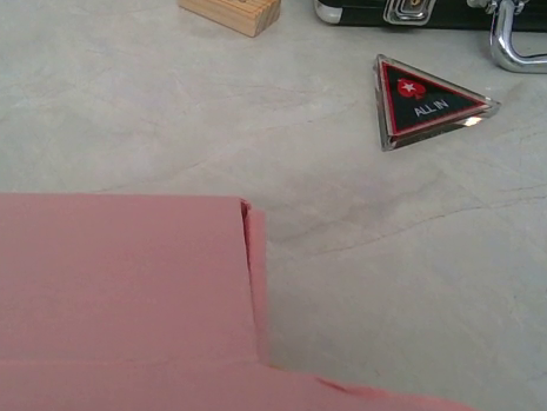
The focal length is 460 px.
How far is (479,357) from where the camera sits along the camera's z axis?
6.62 inches

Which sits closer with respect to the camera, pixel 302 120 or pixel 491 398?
pixel 491 398

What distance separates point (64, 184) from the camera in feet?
0.657

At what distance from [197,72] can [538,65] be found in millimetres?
193

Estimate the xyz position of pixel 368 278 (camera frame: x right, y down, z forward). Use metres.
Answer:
(0.037, 0.029, 0.184)

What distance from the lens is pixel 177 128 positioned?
0.228 meters

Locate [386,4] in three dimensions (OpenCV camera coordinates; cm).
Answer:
(6.5, -11.6, 27.6)

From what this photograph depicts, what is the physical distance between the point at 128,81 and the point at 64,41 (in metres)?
0.056

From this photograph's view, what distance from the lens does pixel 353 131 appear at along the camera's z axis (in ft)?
0.777

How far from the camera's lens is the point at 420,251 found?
7.67 inches

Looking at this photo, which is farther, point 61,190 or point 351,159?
point 351,159

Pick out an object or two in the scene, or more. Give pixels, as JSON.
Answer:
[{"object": "box", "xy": [59, 291]}]

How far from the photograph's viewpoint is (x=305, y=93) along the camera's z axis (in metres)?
0.253

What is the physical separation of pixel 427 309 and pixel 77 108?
0.622ft

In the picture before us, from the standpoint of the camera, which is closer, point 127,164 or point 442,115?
point 127,164

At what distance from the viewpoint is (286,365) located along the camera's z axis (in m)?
0.160

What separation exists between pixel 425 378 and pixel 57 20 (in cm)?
28.1

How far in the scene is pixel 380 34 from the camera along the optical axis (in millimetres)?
293
